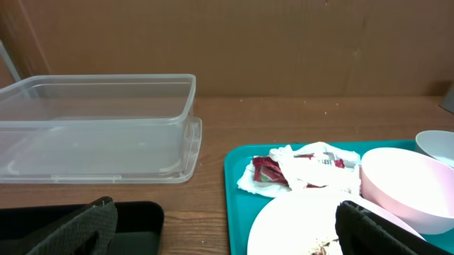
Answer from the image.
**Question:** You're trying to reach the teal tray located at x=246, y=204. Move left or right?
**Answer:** Right

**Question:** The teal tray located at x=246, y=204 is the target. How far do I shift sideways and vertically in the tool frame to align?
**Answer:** Right by 25 mm, then down by 149 mm

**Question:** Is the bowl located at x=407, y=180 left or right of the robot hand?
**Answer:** Right

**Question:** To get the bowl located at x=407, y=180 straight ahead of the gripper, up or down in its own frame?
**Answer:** Down

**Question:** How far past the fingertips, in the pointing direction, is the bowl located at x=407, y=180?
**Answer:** 186 mm

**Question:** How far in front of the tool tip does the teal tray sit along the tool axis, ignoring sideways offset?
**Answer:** 156 mm

